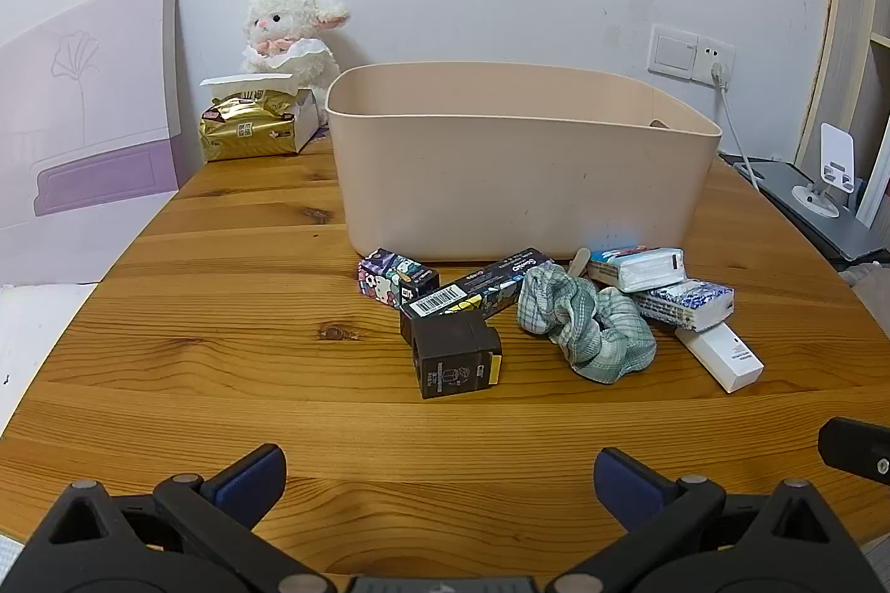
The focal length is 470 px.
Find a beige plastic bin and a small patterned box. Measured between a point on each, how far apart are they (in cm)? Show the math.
Beige plastic bin: pixel (523, 179), depth ≈ 28.7 cm
Small patterned box: pixel (394, 277), depth ≈ 29.7 cm
Difference in the image plane ≈ 10.4 cm
Depth difference = 29.7 − 28.7 = 1.0 cm
Distance = √(difference in the image plane² + depth difference²) = √(10.4² + 1.0²) = 10.4 cm
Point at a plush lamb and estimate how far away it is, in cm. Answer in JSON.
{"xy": [290, 28], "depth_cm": 51.6}
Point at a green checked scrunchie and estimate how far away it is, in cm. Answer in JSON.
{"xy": [586, 321], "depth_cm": 23.4}
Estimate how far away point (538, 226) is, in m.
0.315
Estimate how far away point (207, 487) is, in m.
0.097
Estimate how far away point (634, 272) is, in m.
0.274
